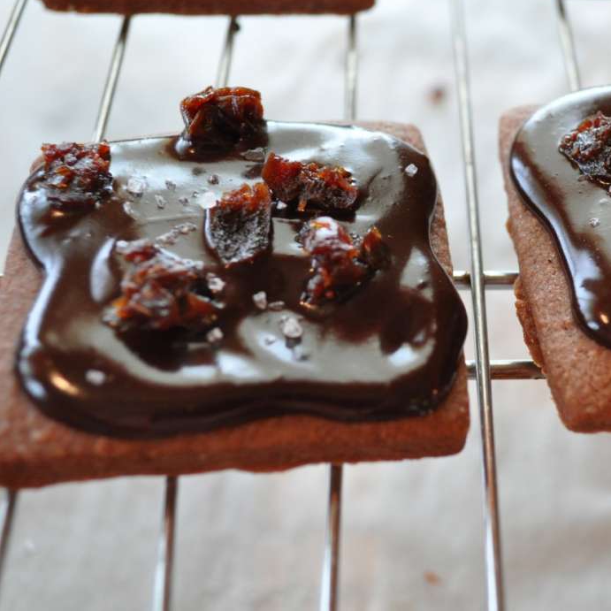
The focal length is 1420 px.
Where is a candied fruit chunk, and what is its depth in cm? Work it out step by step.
Position in the image: (161, 293)
Edges: (121, 283), (220, 308)
Size in the image = √((220 − 121)² + (308 − 283)²) = 102 px
True size ≈ 1.3 cm
Depth = focal length × true size / size in the image = 1420 × 1.3 / 102 = 18.1 cm
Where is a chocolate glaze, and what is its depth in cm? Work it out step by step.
Position in the image: (252, 347)
Edges: (29, 316), (450, 284)
Size in the image = √((450 − 29)² + (316 − 284)²) = 422 px
True size ≈ 5.3 cm
Depth = focal length × true size / size in the image = 1420 × 5.3 / 422 = 17.8 cm
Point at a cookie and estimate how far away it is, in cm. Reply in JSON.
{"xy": [238, 446], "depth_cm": 17.8}
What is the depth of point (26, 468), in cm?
17.6
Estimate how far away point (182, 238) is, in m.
0.188
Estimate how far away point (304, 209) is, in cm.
19.2
